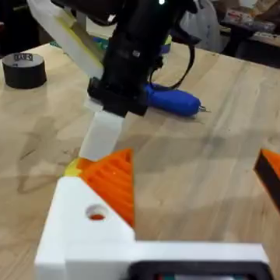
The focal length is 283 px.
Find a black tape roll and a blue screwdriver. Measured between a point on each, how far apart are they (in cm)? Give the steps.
Black tape roll: pixel (25, 70), depth ≈ 57.5 cm
Blue screwdriver: pixel (169, 99), depth ≈ 55.9 cm
Difference in the image plane ≈ 29.8 cm
Depth difference = 57.5 - 55.9 = 1.6 cm
Total distance = sqrt(difference in the image plane^2 + depth difference^2) = sqrt(29.8^2 + 1.6^2) = 29.8 cm
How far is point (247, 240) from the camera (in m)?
0.345
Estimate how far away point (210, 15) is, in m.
1.565
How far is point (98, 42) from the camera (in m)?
0.888
